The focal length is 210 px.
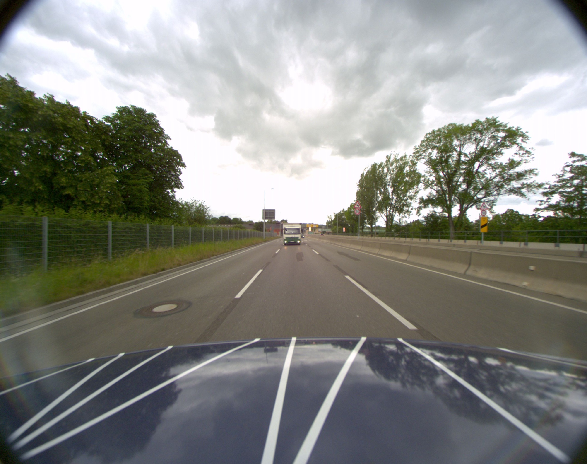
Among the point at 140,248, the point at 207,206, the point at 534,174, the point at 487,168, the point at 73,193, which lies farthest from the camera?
the point at 207,206

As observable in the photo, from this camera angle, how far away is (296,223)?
30.8 m

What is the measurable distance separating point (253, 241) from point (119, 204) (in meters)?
16.0

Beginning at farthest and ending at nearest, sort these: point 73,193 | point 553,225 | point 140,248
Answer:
point 553,225, point 73,193, point 140,248

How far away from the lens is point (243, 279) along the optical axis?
308 inches

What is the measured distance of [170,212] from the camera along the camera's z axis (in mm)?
20824

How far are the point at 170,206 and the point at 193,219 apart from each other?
35.2 meters

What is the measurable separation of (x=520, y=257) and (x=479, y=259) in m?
0.96

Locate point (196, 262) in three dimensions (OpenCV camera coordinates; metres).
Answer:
(-5.51, 1.55, 11.52)

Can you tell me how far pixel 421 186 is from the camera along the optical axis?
32519mm

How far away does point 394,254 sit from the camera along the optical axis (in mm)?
11981

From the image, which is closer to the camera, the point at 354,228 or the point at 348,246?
the point at 348,246

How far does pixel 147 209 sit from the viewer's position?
18.7 m

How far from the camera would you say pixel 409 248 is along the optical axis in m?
10.6

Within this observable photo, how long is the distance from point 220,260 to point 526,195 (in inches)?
1427

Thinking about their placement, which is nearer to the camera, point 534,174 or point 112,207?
point 112,207

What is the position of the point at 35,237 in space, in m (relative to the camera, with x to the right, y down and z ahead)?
(-9.67, 0.12, 7.69)

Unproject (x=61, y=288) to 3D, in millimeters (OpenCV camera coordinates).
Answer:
(-6153, 1418, 5429)

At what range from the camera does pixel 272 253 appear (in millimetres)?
17421

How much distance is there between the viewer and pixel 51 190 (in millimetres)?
14716

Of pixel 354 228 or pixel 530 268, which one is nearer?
pixel 530 268

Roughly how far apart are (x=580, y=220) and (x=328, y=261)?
80.8ft

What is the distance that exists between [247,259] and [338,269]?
6771mm
